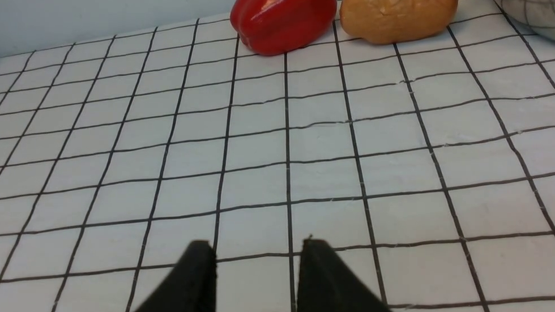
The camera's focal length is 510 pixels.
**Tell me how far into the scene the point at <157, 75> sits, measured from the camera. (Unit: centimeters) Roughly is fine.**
The camera is 49 cm from the point at <157, 75>.

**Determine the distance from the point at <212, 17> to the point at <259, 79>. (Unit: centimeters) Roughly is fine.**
Straight line: 15 cm.

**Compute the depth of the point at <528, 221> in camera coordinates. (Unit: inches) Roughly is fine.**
The point at <528, 221> sits about 12 in away.

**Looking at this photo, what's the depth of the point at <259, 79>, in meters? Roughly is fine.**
The camera is 0.46 m from the point at <259, 79>.

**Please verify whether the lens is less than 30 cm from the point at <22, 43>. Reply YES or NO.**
NO

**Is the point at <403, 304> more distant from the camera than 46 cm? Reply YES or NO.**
NO

